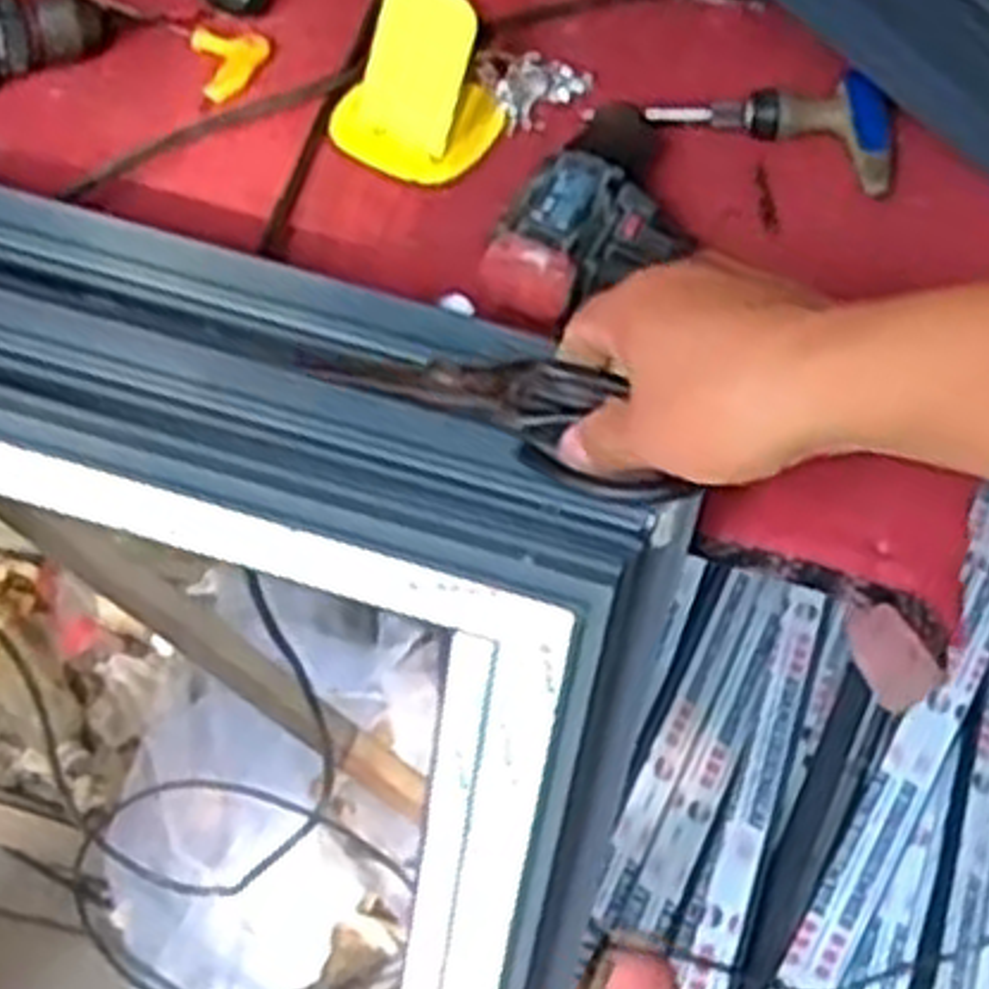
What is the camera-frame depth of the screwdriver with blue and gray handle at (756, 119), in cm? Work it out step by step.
Opposite edges: (643, 108), (892, 188)
Physical span across the line of sight: about 15.3 cm
Span in the image = sqrt((892 - 643)^2 + (188 - 108)^2) = 262 px
Focal length: about 1550 px
Depth = focal length * physical span / span in the image = 1550 * 15.3 / 262 = 90.5 cm
